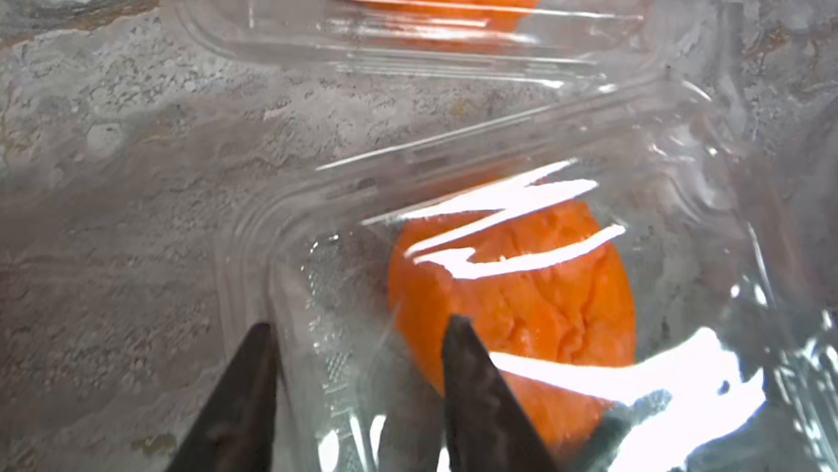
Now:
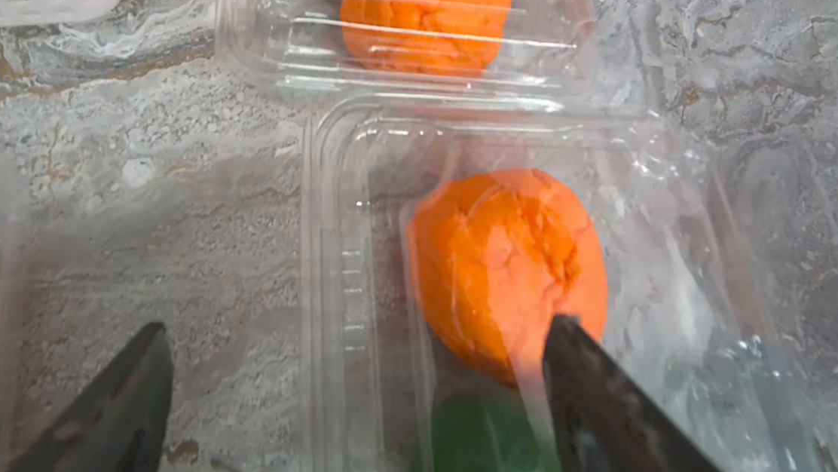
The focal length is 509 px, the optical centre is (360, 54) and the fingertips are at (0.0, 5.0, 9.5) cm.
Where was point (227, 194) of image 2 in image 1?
[207, 165]
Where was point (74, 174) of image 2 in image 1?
[32, 143]
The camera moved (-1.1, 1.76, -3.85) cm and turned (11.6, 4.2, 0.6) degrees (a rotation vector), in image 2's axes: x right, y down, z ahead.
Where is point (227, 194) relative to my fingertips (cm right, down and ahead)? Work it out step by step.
Same point in image 1: (207, 165)
Lens distortion: small
Corrected for the turn = (207, 165) rotated by (-11.6, -4.2, -0.6) degrees = (155, 286)
Shift in y = 286 - 194 = 92 px
Pixels from centre = 286 - 54 = 232 px
Depth = (focal length * move down - pixels from centre * move ahead) / shift = (509 * 1.76 - 232 * (-3.85)) / 92 = (895.84 - (-893.2)) / 92 = 1789.04 / 92 = 19.4 cm
Right of the camera ~ -5.1 cm
Down from the camera ~ 5.0 cm
Offset = (right, down, depth) - fingertips = (-5.1, 5.0, 19.4) - (0.0, 5.0, 9.5) = (-5.1, 0.0, 9.9) cm
If I closed now, would that point be between the fingertips? no
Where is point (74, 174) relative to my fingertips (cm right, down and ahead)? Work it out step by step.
Same point in image 1: (32, 143)
Lens distortion: small
Corrected for the turn = (32, 143) rotated by (-11.6, -4.2, -0.6) degrees = (-45, 267)
Shift in x = -45 - 74 = -119 px
Pixels from centre = -45 - 360 = -405 px
Depth = (focal length * move right - pixels from centre * move ahead) / shift = (509 * (-1.1) - (-405) * (-3.85)) / (-119) = (-559.9 - 1559.25) / (-119) = -2119.15 / (-119) = 17.8 cm
Right of the camera ~ -10.0 cm
Down from the camera ~ 3.9 cm
Offset = (right, down, depth) - fingertips = (-10.0, 3.9, 17.8) - (0.0, 5.0, 9.5) = (-10.0, -1.1, 8.3) cm
If I closed now, would that point be between the fingertips? no
